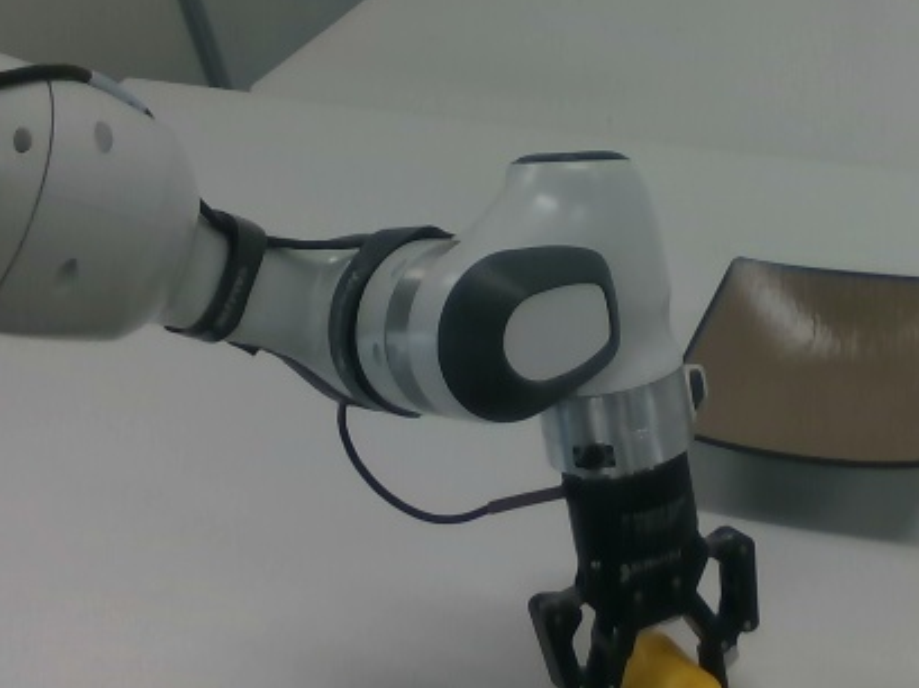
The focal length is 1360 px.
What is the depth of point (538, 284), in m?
0.68
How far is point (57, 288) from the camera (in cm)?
52.6
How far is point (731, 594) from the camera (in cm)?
84.5
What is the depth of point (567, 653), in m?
0.78
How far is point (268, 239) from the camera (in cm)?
72.2
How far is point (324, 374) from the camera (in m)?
0.75
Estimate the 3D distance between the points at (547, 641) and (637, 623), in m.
0.05
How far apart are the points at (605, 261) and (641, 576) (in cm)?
19.8
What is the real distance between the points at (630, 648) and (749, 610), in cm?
8.4
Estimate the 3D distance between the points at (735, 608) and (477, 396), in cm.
25.7
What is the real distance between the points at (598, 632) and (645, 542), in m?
0.08
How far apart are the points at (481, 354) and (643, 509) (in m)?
0.16
